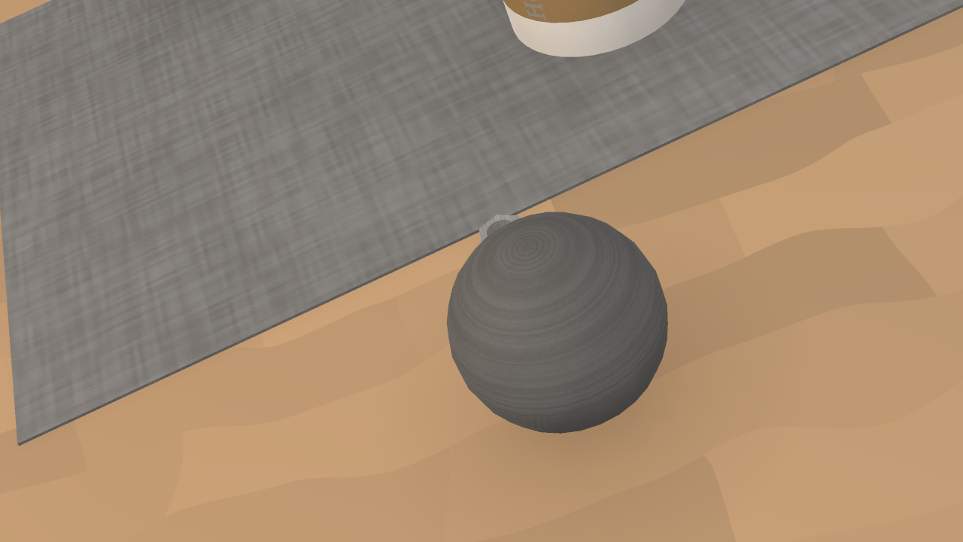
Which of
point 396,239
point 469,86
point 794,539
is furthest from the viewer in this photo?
point 469,86

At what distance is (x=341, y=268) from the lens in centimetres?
43.3

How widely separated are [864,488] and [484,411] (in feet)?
0.344

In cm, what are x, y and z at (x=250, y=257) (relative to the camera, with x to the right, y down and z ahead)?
(-7.6, -0.4, 45.0)

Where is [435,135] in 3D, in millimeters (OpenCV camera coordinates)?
(-16, -46, 465)

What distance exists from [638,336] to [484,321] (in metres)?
0.038

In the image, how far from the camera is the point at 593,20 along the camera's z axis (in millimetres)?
459

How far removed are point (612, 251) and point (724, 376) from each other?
0.173 feet

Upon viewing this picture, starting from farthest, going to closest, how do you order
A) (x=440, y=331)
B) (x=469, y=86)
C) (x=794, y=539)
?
(x=469, y=86) → (x=440, y=331) → (x=794, y=539)

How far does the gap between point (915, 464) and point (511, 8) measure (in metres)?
0.225

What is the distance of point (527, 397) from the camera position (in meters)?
0.330

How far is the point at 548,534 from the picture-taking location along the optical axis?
342mm

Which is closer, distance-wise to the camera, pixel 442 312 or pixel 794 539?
pixel 794 539

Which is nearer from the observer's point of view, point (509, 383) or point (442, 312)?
point (509, 383)

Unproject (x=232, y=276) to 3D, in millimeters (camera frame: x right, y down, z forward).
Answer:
(-82, 2, 446)

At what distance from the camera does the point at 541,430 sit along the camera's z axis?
34.6 cm

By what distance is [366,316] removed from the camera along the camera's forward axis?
0.416m

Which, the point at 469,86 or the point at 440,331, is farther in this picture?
the point at 469,86

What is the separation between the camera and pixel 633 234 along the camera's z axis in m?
0.405

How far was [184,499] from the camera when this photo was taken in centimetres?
38.7

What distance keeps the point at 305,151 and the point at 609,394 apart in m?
0.191

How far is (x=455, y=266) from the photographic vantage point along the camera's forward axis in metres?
0.419
